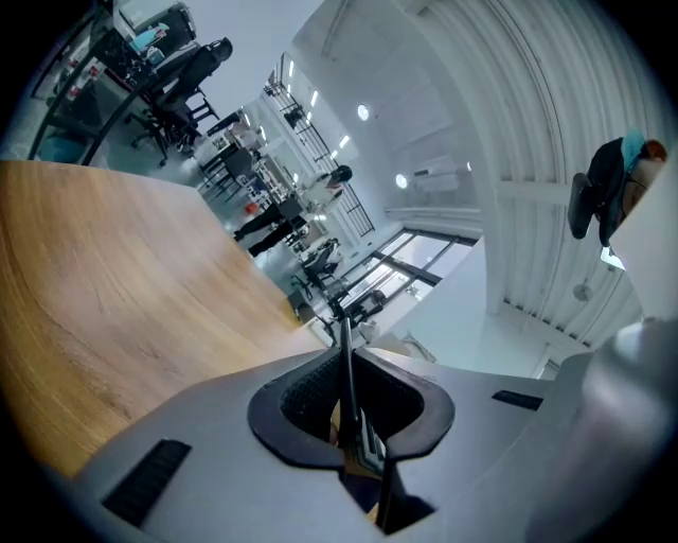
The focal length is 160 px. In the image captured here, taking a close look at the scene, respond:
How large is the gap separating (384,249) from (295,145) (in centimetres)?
505.3

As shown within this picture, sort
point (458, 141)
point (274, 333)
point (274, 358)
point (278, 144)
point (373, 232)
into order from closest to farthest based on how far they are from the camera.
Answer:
1. point (274, 358)
2. point (274, 333)
3. point (458, 141)
4. point (278, 144)
5. point (373, 232)

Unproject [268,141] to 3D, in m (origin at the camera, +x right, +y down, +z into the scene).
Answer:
(-2.675, -4.563, 4.507)

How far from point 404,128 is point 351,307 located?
5.81 m

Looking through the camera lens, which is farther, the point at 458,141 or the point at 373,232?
the point at 373,232

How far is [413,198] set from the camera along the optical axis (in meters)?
5.72

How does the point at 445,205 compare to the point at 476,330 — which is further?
the point at 445,205

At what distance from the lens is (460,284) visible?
2.80 meters

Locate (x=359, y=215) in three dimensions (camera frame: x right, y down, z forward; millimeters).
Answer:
(677, -2261, 6542)

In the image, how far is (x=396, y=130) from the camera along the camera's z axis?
437.8 centimetres

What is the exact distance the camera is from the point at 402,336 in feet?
8.89

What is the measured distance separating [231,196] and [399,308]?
4.19 metres

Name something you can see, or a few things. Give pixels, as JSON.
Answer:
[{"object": "calculator", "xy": [344, 345]}]

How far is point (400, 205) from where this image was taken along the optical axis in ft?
21.40

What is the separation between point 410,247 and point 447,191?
222.4 cm

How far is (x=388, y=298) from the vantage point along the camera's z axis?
4049mm

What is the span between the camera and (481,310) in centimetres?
218.6

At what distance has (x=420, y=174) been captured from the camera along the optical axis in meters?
4.15
